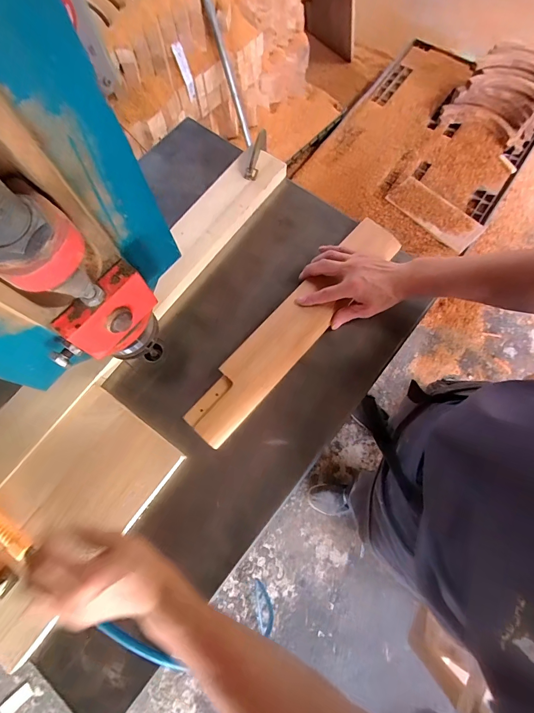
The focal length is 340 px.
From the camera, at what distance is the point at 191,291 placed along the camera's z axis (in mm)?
582

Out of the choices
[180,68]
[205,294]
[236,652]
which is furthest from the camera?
[180,68]

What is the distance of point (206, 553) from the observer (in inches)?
18.13

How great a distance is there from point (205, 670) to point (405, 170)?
186.0cm

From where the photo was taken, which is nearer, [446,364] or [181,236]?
[181,236]

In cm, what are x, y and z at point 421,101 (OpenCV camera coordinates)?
(79.7, -131.1, 176.4)

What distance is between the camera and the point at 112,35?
95.3cm

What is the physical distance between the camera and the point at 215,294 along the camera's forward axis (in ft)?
1.901

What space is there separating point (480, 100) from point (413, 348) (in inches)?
49.67

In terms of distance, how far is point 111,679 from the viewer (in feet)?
1.421

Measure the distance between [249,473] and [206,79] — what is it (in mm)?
1355

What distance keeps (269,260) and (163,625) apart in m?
0.517

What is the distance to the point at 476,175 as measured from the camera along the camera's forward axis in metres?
1.570

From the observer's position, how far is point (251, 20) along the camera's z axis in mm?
1257

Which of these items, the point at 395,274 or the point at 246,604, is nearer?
the point at 395,274

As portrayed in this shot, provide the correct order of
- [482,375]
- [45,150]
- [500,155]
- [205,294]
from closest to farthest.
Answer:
[45,150]
[205,294]
[482,375]
[500,155]

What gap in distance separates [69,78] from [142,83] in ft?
3.996

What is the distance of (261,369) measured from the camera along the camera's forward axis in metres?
0.529

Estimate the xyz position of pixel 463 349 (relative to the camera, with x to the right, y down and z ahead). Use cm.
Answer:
(86.4, -3.2, 150.7)

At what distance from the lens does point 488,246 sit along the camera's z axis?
1.633 m

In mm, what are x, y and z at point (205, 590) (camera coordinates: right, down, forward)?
(-79, 300, 439)

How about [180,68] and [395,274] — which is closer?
[395,274]

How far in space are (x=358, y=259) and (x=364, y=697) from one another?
1.483m
